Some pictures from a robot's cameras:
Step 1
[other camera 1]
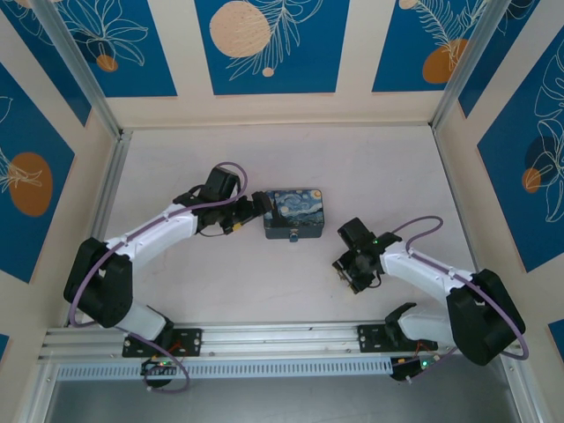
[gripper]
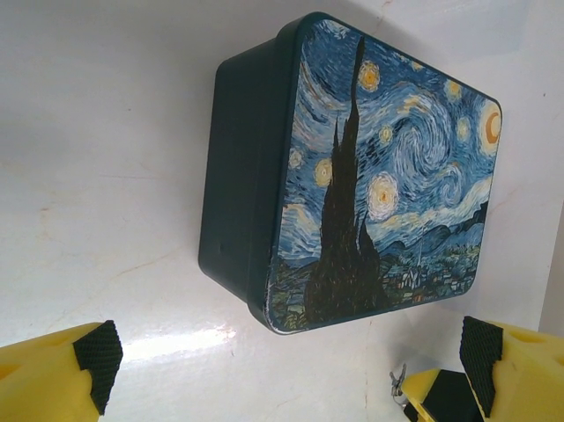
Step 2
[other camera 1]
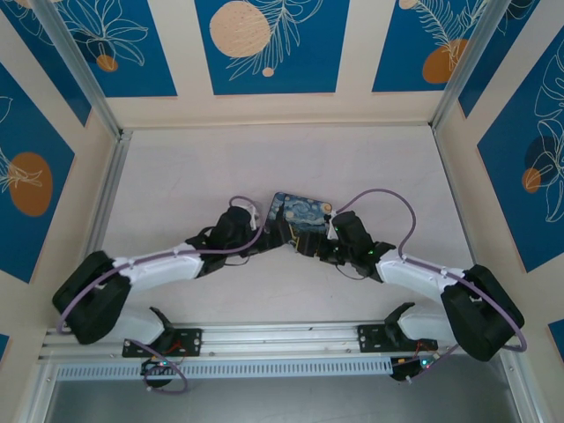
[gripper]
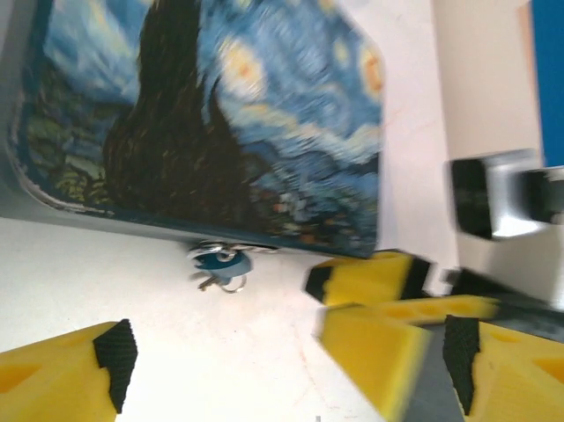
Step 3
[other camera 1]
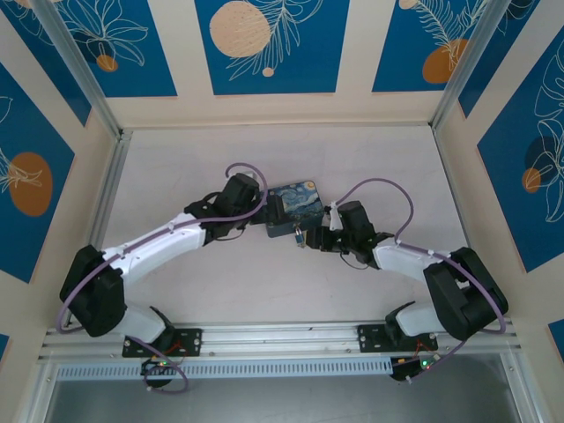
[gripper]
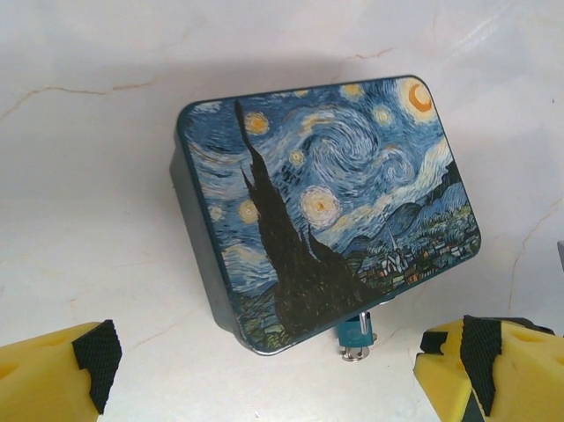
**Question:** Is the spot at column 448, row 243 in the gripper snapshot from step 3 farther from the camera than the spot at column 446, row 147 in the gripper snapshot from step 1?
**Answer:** yes

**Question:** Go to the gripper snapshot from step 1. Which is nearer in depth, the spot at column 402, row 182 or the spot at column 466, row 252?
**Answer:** the spot at column 402, row 182

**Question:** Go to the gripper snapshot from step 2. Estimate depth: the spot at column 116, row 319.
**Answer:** ~15.9 cm

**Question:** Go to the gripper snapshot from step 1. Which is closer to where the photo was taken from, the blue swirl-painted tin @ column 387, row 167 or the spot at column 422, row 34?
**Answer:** the blue swirl-painted tin @ column 387, row 167

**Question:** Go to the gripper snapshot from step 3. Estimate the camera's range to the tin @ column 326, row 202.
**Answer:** ~19.3 cm

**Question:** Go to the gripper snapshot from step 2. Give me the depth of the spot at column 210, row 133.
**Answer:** ~11.3 cm

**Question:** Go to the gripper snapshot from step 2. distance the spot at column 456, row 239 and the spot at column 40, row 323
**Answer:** ~59.0 cm

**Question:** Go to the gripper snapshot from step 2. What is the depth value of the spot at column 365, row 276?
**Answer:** ~20.3 cm

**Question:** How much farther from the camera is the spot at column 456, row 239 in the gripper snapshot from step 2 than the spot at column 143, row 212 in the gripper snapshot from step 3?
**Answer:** 35.6 cm

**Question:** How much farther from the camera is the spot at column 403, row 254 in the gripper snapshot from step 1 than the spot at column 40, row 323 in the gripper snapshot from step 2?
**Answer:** 4.5 cm

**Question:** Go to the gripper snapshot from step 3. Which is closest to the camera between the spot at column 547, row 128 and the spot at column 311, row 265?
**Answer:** the spot at column 311, row 265

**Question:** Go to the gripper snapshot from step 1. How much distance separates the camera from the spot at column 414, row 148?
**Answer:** ~17.4 cm

